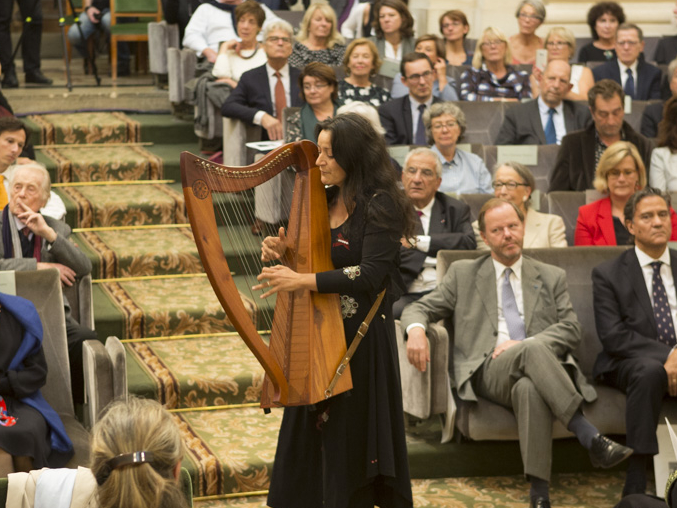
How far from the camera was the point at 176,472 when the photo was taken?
2.07m

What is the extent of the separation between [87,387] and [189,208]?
1763 millimetres

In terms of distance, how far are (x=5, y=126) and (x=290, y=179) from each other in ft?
4.04

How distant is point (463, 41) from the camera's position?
297 inches

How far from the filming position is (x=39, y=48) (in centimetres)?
896

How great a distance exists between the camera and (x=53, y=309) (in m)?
3.99

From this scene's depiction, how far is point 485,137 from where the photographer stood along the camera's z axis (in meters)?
6.32

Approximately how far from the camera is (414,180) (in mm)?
4680

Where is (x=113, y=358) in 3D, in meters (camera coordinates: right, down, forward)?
(-0.74, 0.34, 3.75)

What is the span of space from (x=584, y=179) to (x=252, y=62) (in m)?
2.28

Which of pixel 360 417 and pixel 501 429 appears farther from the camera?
pixel 501 429

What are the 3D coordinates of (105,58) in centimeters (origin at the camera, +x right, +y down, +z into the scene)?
(-219, -184, 1073)

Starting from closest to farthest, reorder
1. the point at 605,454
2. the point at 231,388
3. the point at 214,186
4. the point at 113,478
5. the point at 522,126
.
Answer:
1. the point at 113,478
2. the point at 214,186
3. the point at 605,454
4. the point at 231,388
5. the point at 522,126

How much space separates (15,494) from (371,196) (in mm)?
1181

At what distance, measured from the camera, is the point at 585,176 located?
5501mm

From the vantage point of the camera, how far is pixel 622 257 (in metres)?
4.26

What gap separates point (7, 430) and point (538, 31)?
5.92 meters

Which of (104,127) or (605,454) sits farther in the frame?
(104,127)

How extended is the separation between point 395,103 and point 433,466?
2261mm

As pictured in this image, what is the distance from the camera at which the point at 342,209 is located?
302cm

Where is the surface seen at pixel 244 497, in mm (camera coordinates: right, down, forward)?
(-334, 865, 4081)

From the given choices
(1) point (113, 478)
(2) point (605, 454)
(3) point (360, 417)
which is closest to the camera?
(1) point (113, 478)

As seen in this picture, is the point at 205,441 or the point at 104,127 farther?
the point at 104,127
